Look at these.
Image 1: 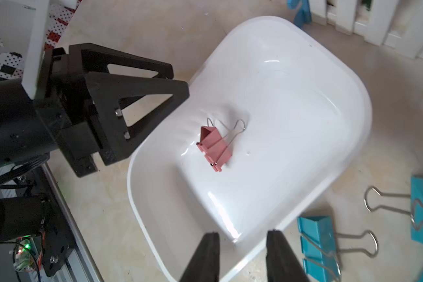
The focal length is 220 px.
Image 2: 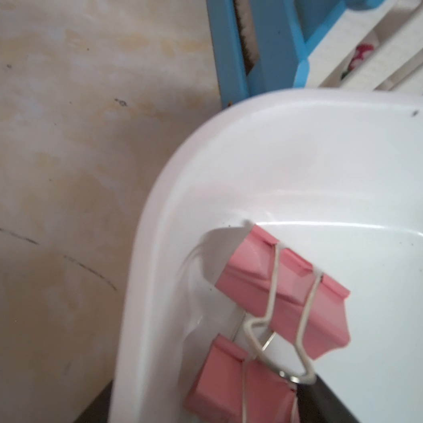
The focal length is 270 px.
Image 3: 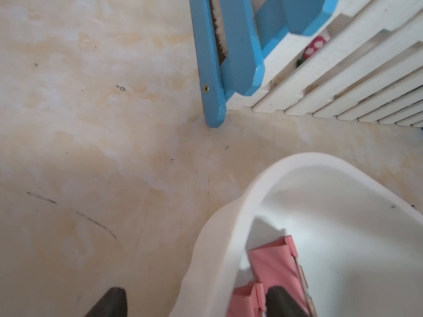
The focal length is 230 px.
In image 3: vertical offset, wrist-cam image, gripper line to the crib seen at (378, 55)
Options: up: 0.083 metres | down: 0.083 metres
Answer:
up: 0.083 metres
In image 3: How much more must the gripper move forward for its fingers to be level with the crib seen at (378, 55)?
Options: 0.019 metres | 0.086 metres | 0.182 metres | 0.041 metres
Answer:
0.086 metres
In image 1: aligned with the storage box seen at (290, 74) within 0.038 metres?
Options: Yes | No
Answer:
No
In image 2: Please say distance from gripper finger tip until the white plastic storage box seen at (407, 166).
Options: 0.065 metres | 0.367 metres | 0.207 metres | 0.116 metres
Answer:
0.116 metres
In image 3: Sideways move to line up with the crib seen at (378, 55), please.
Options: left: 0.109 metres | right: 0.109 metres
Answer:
right: 0.109 metres
